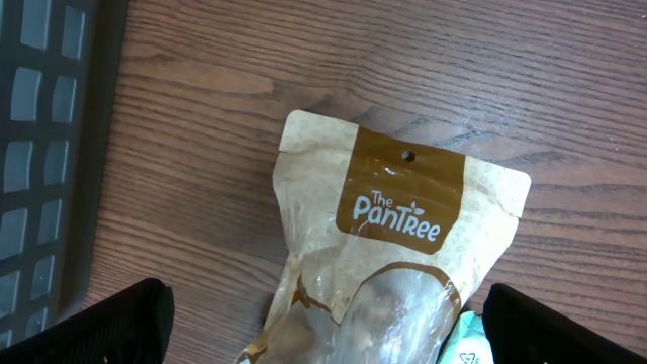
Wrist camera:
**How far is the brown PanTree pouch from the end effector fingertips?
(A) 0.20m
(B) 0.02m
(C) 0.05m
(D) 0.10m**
D

